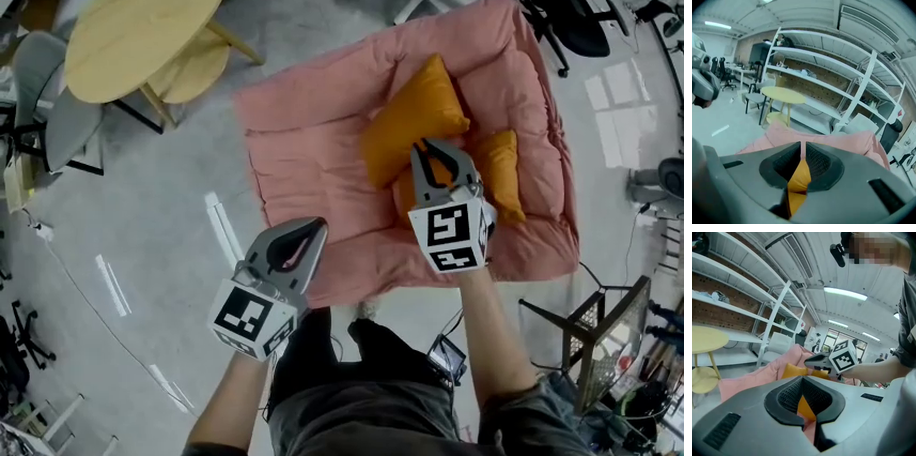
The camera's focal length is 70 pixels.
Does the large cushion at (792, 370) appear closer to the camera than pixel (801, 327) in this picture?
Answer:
yes
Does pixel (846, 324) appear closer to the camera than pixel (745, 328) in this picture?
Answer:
no
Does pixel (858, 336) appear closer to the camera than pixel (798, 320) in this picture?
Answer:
no
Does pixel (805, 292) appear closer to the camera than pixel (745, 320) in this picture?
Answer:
no
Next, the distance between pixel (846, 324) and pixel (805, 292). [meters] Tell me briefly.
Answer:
Approximately 3.0 m.
